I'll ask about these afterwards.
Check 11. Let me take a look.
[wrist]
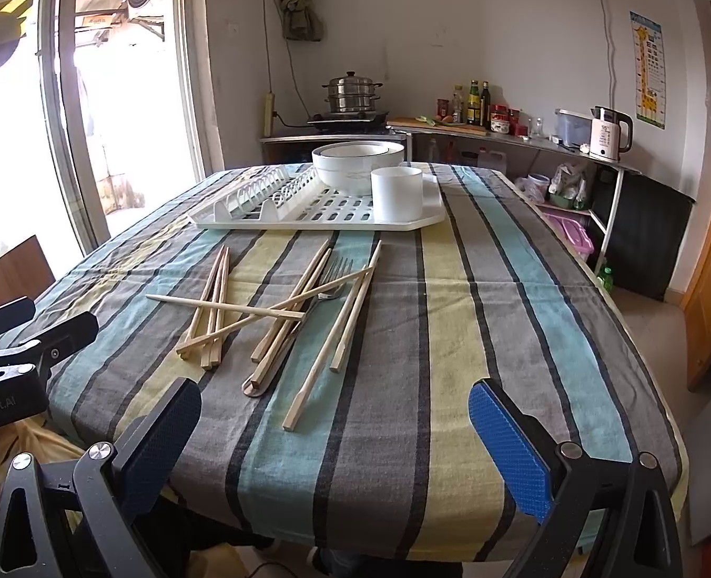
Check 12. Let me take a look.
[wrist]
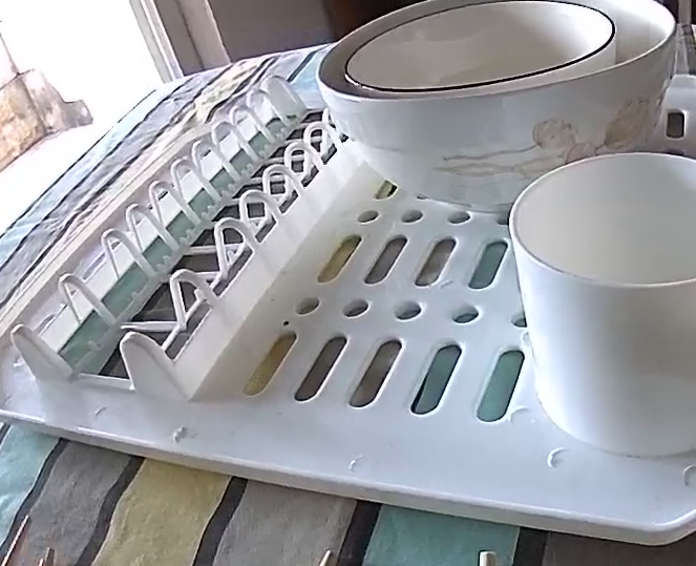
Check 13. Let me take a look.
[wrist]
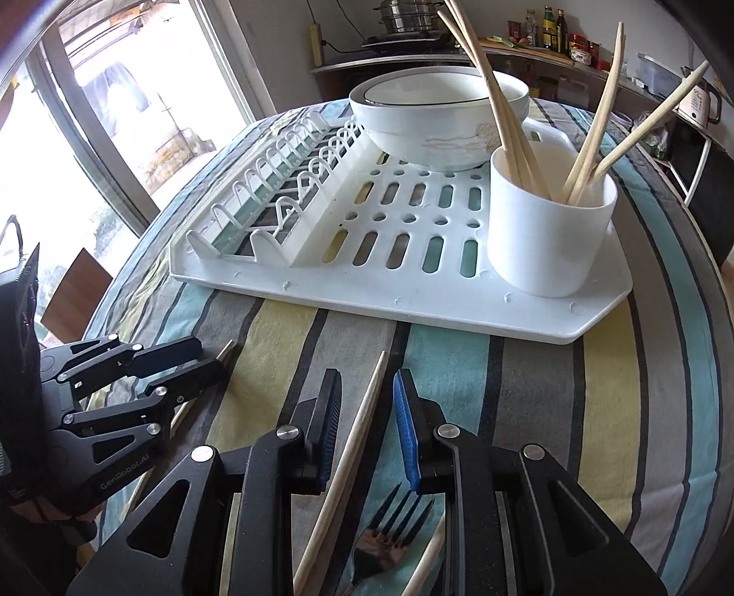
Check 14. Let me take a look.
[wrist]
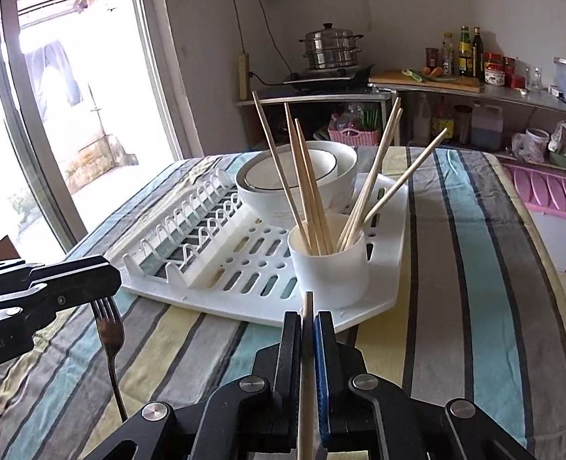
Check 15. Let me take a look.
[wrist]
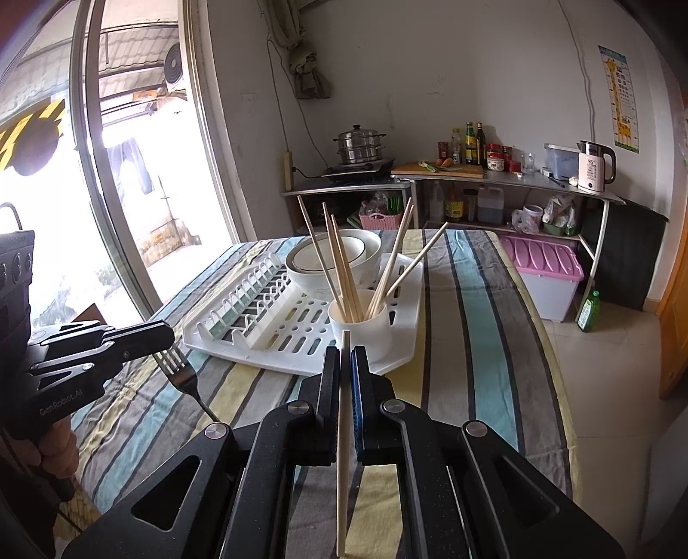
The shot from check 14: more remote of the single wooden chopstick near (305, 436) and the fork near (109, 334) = fork
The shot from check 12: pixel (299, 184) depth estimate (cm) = 32.4
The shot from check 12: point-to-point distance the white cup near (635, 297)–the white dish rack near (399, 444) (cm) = 9.0
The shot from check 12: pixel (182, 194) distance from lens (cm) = 39.6
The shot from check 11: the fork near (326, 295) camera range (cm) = 29.3
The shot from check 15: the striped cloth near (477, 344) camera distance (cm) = 30.0
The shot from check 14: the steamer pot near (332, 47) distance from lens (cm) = 121.2
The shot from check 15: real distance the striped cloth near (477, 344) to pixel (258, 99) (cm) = 151.8
